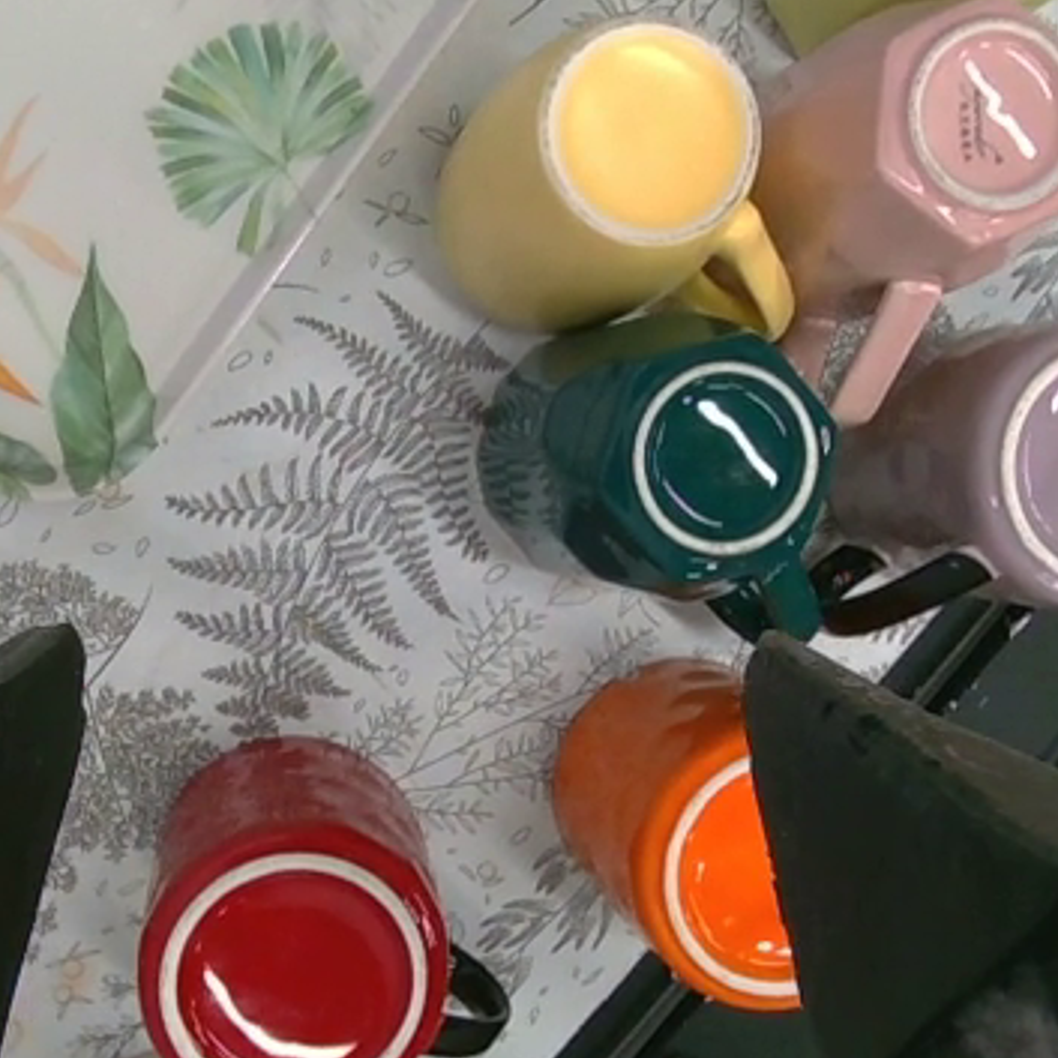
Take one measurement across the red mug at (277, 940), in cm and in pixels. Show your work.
True span ≈ 8.1 cm
Endpoints: (145, 1006), (427, 866)
Span in pixels = √((427 - 145)² + (1006 - 866)²) = 315 px
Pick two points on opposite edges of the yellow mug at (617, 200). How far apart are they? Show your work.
True span ≈ 7.7 cm
Endpoints: (614, 314), (622, 21)
Span in pixels = √((622 - 614)² + (314 - 21)²) = 293 px
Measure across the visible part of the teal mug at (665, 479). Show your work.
True span ≈ 7.0 cm
Endpoints: (629, 586), (720, 323)
Span in pixels = √((720 - 629)² + (586 - 323)²) = 278 px
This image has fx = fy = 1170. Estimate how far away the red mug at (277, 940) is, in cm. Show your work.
Distance = focal length × true span / span in pixels = 1170 × 8.1 / 315 = 30.1 cm
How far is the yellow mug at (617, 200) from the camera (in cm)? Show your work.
Distance = focal length × true span / span in pixels = 1170 × 7.7 / 293 = 30.7 cm
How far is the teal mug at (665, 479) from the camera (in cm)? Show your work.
Distance = focal length × true span / span in pixels = 1170 × 7.0 / 278 = 29.5 cm
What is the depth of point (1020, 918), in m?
0.081
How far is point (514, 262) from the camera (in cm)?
33.1
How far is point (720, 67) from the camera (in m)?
0.287
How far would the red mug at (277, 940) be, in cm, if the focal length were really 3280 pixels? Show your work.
Distance = focal length × true span / span in pixels = 3280 × 8.1 / 315 = 84.3 cm
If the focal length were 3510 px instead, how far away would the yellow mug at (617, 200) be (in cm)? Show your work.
Distance = focal length × true span / span in pixels = 3510 × 7.7 / 293 = 92.2 cm
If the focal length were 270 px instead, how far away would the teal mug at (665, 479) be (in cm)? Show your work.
Distance = focal length × true span / span in pixels = 270 × 7.0 / 278 = 6.8 cm
